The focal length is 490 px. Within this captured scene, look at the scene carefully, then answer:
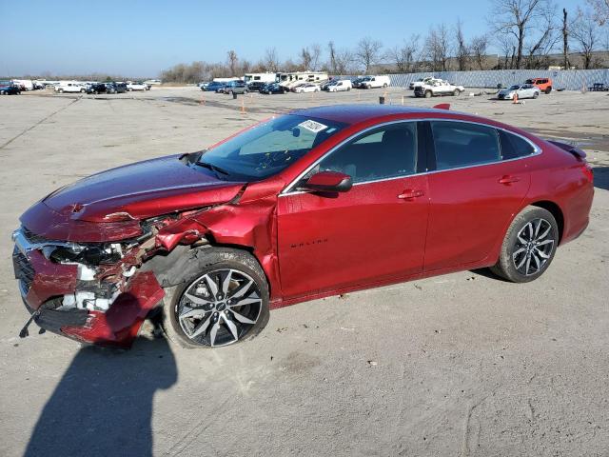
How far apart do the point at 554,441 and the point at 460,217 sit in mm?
1852

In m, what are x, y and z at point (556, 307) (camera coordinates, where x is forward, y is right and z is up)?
(4.19, 2.14, -0.67)

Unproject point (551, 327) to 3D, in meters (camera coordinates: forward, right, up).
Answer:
(3.84, 1.92, -0.77)

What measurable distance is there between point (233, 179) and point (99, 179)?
1.29 metres

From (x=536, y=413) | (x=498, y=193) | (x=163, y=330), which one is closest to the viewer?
(x=536, y=413)

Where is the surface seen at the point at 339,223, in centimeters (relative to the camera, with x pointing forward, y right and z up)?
(357, 25, 4)

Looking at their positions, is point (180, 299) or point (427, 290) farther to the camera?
point (427, 290)

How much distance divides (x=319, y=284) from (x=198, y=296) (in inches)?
35.0

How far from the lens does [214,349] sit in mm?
3500

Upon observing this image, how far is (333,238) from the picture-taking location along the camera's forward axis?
11.7 ft

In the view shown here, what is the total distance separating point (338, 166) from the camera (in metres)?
3.67

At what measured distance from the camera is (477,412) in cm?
289

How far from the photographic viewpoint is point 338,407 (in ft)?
9.62

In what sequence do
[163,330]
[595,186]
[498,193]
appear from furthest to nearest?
[595,186] → [498,193] → [163,330]

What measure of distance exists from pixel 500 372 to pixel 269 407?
1543mm

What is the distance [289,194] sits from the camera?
3.46 metres

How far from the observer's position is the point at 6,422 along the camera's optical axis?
279 cm

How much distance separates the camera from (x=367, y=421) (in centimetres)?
282

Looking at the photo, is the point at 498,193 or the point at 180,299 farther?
the point at 498,193

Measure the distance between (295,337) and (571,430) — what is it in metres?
1.85

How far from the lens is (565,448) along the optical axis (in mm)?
2598

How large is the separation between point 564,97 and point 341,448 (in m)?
48.4

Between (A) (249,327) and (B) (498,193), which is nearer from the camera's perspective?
(A) (249,327)
